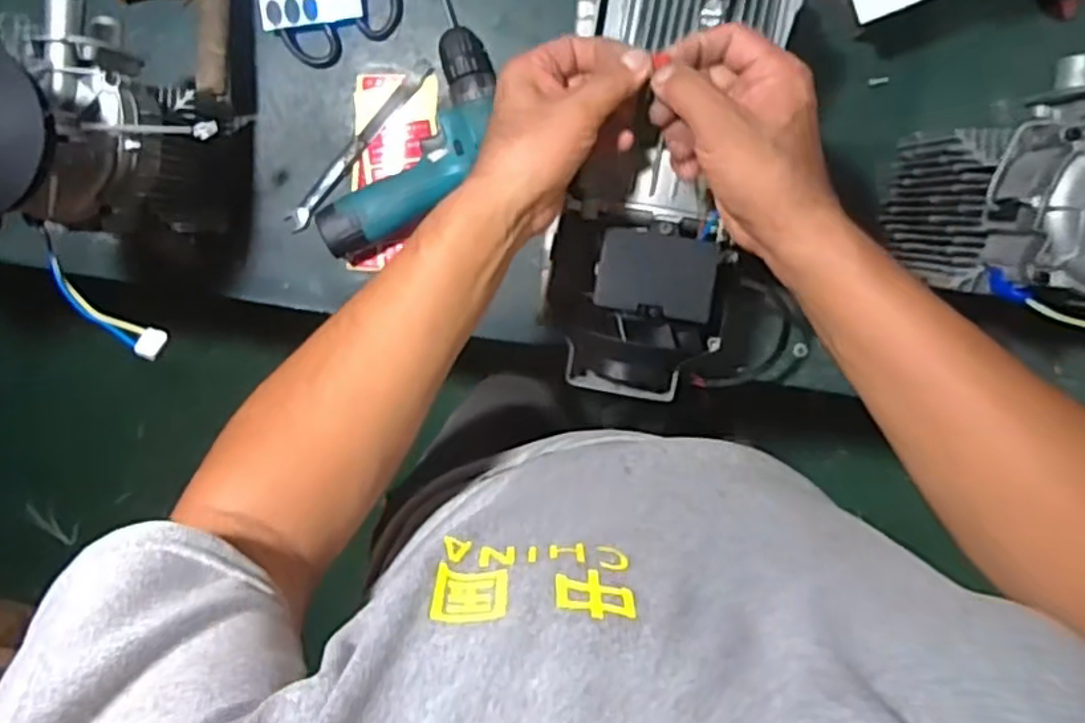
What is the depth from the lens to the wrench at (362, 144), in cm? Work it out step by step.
Edge pixels: (424, 65), (290, 226)
True size across the view ≈ 20.3 cm
Apparent size = sqrt((424 - 290)^2 + (226 - 65)^2) = 209 px
Focal length ≈ 750 px
Depth = focal length * true size / apparent size = 750 * 20.3 / 209 = 72.8 cm
